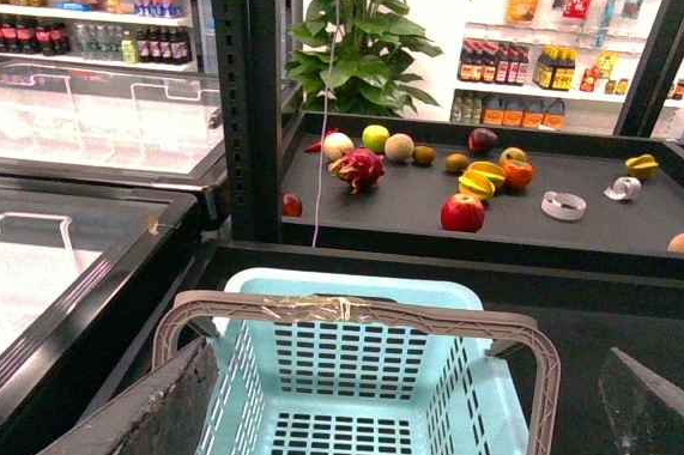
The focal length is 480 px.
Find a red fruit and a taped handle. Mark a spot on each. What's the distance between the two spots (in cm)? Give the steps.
Red fruit: at (461, 214), depth ≈ 105.8 cm
Taped handle: at (198, 303), depth ≈ 34.5 cm
Difference in the image plane ≈ 37.3 cm
Depth difference = 105.8 - 34.5 = 71.3 cm
Straight-line distance = √(difference in the image plane² + depth difference²) = √(37.3² + 71.3²) = 80.5 cm
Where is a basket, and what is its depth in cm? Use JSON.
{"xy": [365, 426], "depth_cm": 62.8}
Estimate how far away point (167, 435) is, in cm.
8.1
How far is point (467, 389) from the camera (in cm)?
49.5
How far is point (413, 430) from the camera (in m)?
0.628
